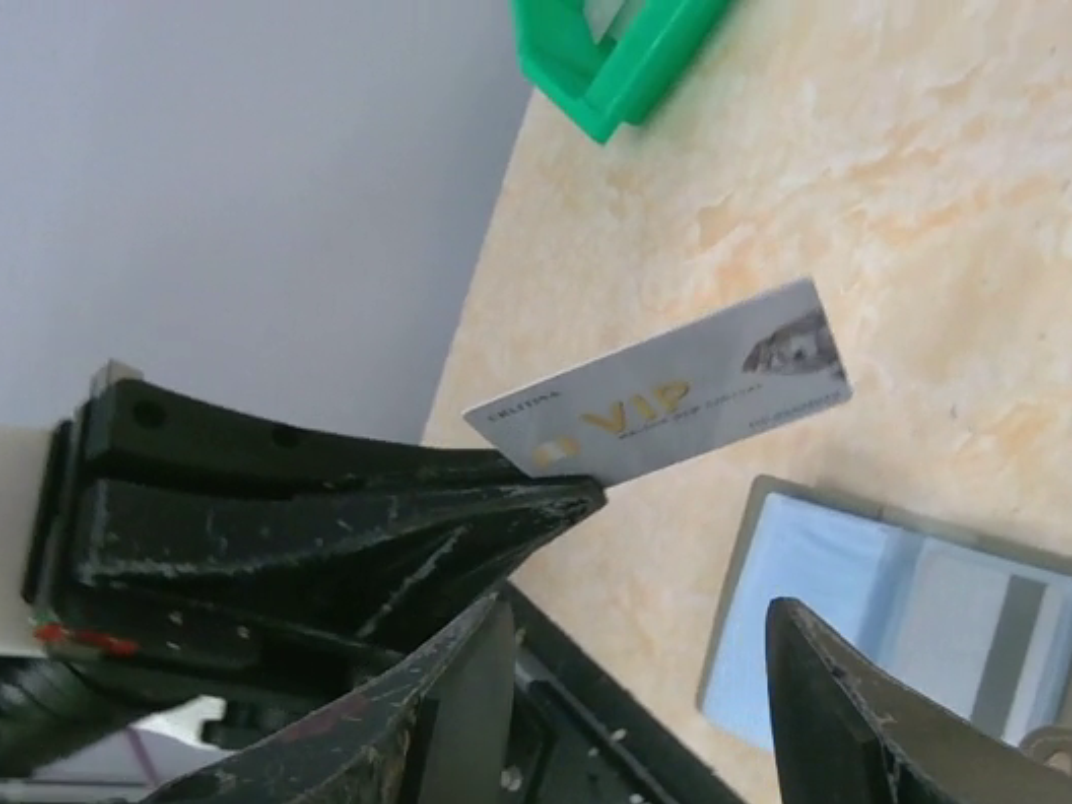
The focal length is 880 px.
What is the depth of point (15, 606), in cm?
19.6
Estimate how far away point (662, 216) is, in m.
0.515
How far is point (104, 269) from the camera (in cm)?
65.4
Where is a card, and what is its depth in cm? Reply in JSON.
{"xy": [735, 374], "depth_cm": 20.6}
